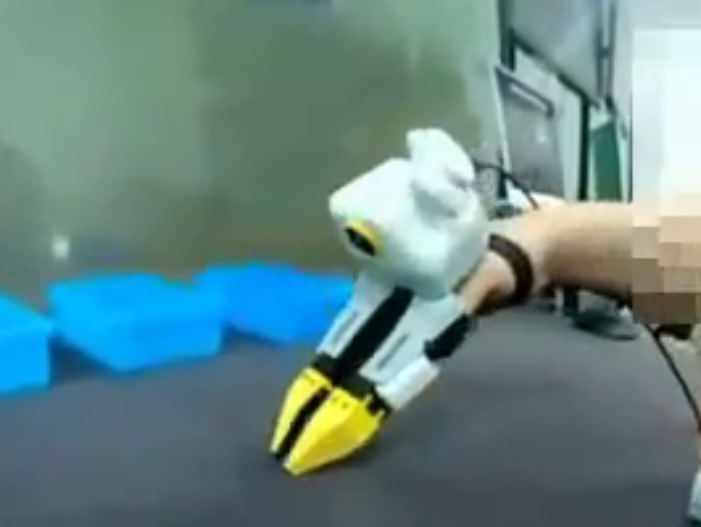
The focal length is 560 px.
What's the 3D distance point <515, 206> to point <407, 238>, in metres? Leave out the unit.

0.654

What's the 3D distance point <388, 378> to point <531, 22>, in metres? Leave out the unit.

0.766

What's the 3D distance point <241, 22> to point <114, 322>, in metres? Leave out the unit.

0.601

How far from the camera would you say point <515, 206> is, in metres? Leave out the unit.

0.900

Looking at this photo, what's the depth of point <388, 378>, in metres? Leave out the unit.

0.304

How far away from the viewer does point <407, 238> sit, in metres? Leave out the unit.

0.300

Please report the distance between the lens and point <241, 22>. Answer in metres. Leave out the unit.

0.830

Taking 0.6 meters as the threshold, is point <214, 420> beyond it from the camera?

no

